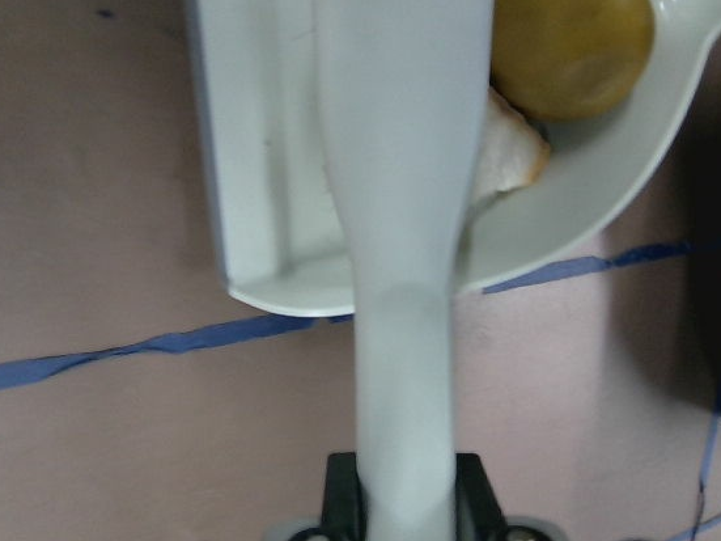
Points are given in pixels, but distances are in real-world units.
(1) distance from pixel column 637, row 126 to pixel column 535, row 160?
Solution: 0.040 m
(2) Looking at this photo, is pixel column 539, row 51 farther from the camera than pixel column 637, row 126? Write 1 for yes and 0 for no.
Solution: 0
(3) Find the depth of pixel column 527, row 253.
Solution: 0.229 m
